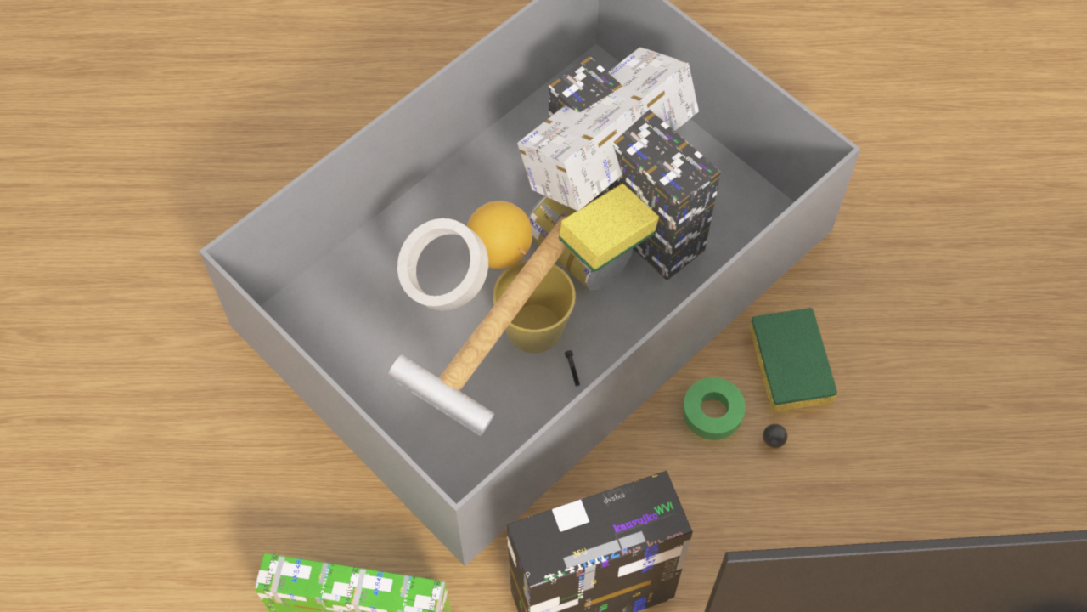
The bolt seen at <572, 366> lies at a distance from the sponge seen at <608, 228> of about 0.6 ft.
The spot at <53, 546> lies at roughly 4.9 ft from the camera.
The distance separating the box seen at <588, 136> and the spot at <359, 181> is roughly 0.9 ft.
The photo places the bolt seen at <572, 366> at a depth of 5.2 ft.
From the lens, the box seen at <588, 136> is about 5.0 ft away.
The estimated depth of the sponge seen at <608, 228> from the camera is 5.0 ft.
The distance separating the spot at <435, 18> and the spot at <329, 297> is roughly 1.4 ft.
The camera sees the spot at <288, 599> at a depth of 4.6 ft.
